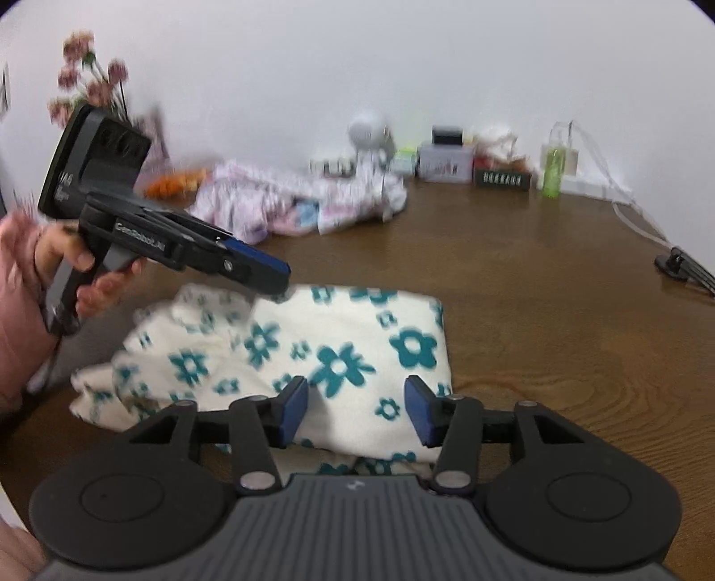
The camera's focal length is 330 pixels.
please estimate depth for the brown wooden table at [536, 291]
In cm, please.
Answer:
29.4 cm.
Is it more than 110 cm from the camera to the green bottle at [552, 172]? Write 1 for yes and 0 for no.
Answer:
0
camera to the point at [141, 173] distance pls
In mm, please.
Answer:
760 mm.
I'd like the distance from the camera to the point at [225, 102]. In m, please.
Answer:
0.696 m.
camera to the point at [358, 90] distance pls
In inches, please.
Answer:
23.9 in.
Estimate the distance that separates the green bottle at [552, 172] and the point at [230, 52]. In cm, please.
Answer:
77.8 cm.
